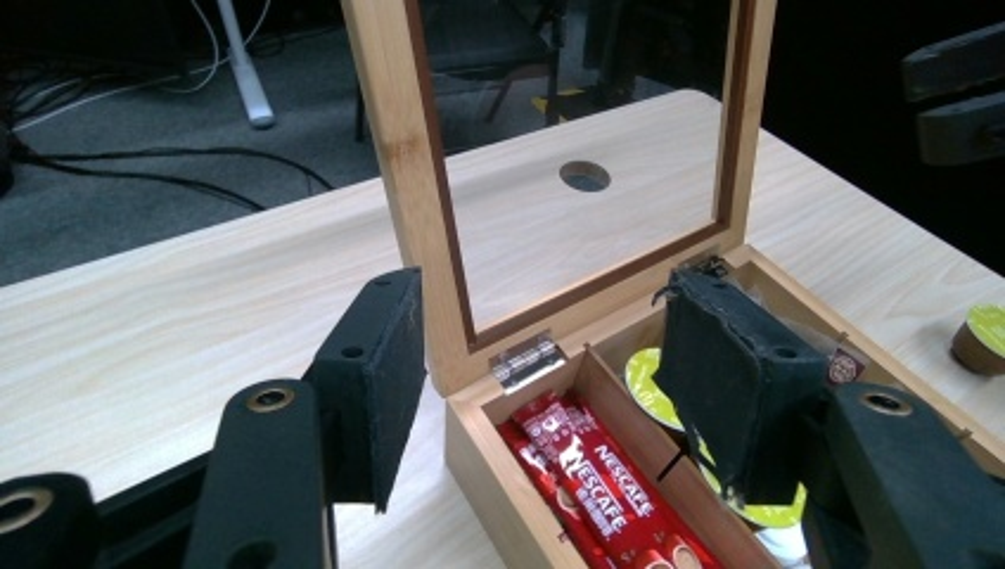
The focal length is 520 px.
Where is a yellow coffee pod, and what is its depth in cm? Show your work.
Pixel: (977, 340)
Endpoints: (977, 307), (977, 373)
Size in the image = 373 - 307 = 66 px
True size ~ 4.8 cm
Depth = focal length * true size / size in the image = 520 * 4.8 / 66 = 37.8 cm
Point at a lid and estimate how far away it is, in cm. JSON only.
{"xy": [534, 250], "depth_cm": 25.1}
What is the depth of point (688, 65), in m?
0.264
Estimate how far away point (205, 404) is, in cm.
31.1
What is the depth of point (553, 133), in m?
0.232
